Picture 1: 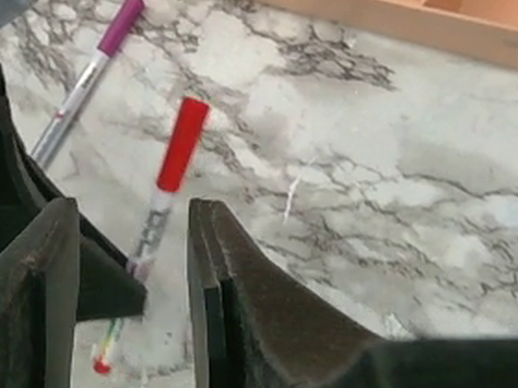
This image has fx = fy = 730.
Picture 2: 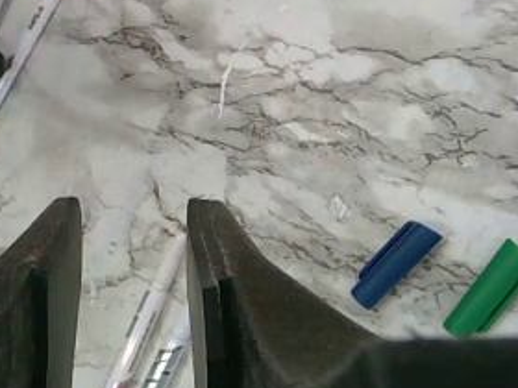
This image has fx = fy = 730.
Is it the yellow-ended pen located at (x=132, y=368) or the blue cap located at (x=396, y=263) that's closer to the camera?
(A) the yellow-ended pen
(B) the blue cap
B

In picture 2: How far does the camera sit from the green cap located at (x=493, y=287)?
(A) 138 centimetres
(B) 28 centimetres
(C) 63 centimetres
B

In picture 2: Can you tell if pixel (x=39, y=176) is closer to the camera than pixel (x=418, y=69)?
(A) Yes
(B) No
B

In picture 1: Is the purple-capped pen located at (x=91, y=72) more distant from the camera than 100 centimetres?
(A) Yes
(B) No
B

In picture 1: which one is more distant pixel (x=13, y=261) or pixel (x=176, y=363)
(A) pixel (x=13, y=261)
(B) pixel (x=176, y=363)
B

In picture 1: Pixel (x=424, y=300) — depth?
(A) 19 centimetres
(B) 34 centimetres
B

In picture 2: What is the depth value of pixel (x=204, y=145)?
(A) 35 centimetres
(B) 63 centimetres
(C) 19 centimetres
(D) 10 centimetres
A

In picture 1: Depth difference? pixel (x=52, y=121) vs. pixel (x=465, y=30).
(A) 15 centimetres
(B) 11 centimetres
B

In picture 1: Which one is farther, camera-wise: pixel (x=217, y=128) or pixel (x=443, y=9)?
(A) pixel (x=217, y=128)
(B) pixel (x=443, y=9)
A

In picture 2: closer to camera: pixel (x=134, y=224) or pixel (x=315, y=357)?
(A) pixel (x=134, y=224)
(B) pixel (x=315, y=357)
B

